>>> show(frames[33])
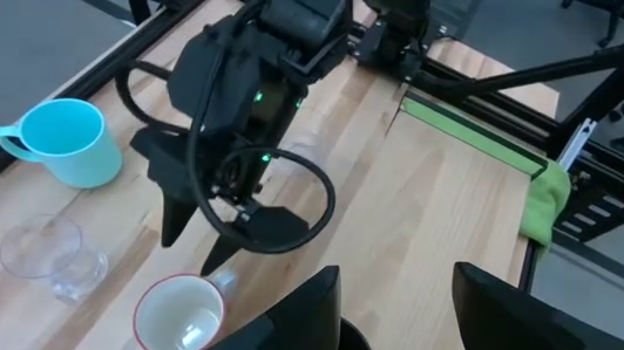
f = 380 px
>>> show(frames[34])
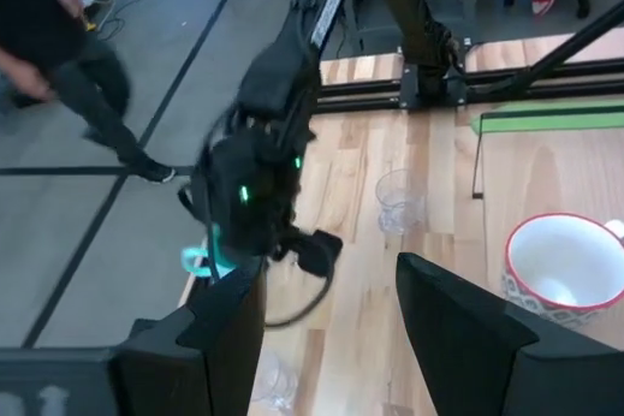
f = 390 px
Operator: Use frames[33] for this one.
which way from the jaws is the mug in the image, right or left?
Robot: left
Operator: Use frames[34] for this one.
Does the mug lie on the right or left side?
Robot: right
